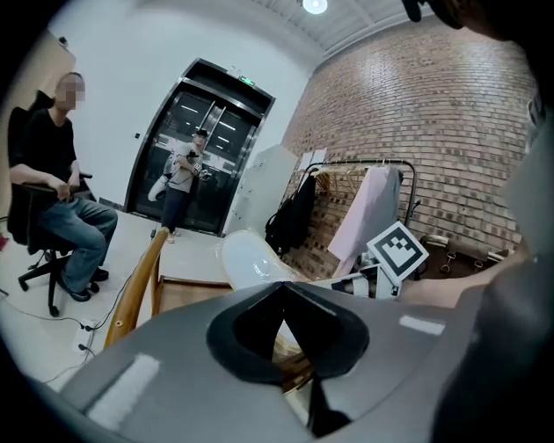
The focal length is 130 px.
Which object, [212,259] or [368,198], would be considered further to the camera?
[212,259]

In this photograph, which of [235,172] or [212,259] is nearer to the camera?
[212,259]

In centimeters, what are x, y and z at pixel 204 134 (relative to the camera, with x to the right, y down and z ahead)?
(-105.3, -126.3, 157.4)

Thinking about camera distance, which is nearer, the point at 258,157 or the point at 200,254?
the point at 200,254

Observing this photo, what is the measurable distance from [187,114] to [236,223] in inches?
92.88

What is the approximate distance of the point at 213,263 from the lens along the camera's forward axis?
67.06 inches

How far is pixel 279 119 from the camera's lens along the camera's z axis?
2583 millimetres

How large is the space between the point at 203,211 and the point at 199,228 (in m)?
0.36

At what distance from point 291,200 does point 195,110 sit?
8.755ft

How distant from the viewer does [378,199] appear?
1.658ft

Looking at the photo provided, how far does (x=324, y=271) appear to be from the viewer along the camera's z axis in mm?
1160

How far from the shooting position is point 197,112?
191.8 centimetres

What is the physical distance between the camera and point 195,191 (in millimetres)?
2344

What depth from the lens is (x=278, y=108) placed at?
2.49 m

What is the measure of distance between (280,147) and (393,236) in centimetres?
202.6

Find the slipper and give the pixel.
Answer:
[247, 257]

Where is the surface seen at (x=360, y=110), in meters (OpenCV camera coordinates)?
(1.017, -1.356, 1.155)

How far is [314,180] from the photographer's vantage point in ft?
3.69
